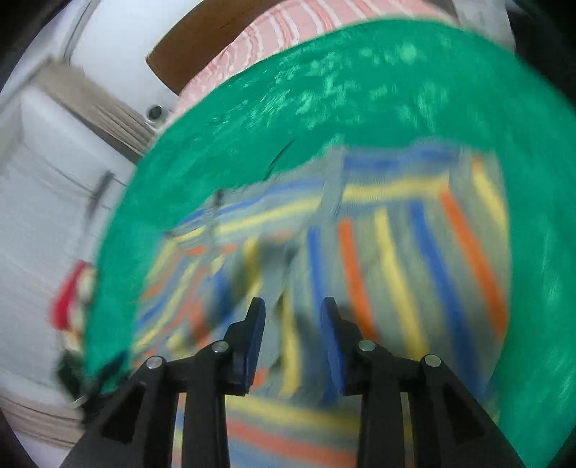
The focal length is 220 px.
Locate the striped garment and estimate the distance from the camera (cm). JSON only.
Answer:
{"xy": [396, 252], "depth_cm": 12.7}

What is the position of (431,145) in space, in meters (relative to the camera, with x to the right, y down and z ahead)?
(0.118, -0.082, 0.142)

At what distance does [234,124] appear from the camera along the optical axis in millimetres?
377

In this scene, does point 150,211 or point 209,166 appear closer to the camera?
point 209,166

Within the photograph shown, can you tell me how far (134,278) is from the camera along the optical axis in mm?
341

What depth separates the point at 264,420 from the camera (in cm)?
12.3

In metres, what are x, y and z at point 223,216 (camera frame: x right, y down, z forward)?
(-0.078, -0.031, 0.248)

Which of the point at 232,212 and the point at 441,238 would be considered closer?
the point at 441,238

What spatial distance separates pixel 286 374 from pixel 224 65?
138.1cm

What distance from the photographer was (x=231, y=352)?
0.076 meters

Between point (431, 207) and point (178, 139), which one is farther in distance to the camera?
point (178, 139)

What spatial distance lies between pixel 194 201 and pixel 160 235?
9.9 cm

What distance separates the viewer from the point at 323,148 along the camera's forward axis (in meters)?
0.213

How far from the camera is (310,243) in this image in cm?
16.3

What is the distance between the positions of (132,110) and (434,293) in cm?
226.0

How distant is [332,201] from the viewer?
170 millimetres

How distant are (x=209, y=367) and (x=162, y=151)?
0.802 metres

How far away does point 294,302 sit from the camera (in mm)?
151
